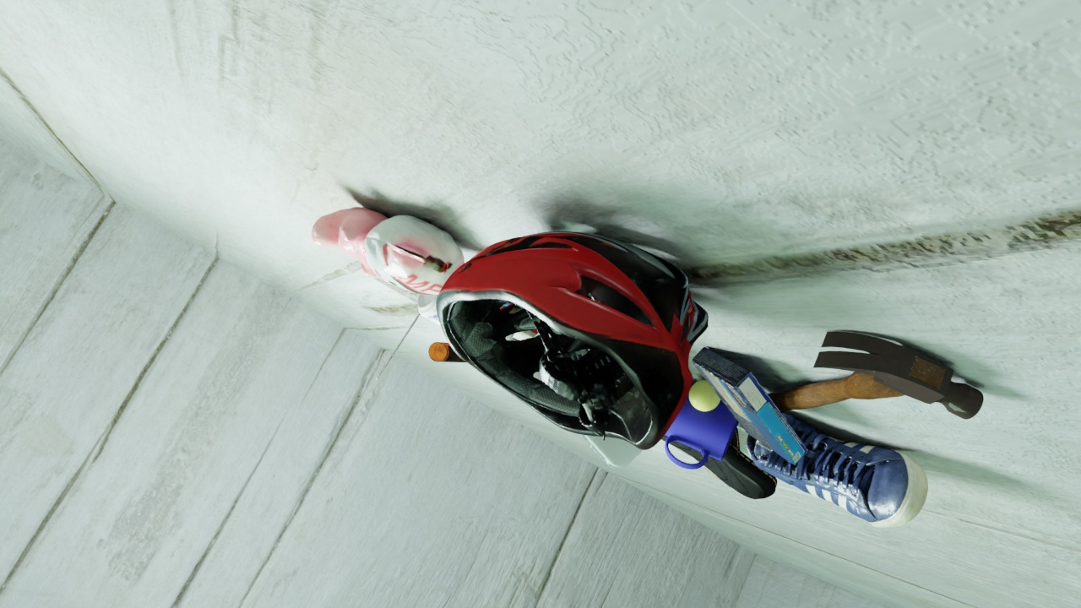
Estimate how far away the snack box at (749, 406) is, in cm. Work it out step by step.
Opposite edges: (705, 347), (796, 464)
Physical size across the view ~ 16.5 cm
Apparent size = sqrt((796 - 705)**2 + (464 - 347)**2) = 148 px
Focal length ~ 770 px
Distance = focal length * physical size / apparent size = 770 * 16.5 / 148 = 85.8 cm
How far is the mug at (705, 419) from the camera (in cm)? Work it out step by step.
Opposite edges: (715, 390), (675, 464)
Physical size across the view ~ 11.1 cm
Apparent size = sqrt((715 - 675)**2 + (464 - 390)**2) = 84 px
Distance = focal length * physical size / apparent size = 770 * 11.1 / 84 = 101.8 cm
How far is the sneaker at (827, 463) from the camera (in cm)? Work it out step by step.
Opposite edges: (748, 436), (916, 515)
Physical size across the view ~ 21.6 cm
Apparent size = sqrt((916 - 748)**2 + (515 - 436)**2) = 186 px
Distance = focal length * physical size / apparent size = 770 * 21.6 / 186 = 89.4 cm
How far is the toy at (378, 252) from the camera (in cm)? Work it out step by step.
Opposite edges: (322, 216), (446, 282)
Physical size across the view ~ 17.4 cm
Apparent size = sqrt((446 - 322)**2 + (282 - 216)**2) = 140 px
Distance = focal length * physical size / apparent size = 770 * 17.4 / 140 = 95.7 cm
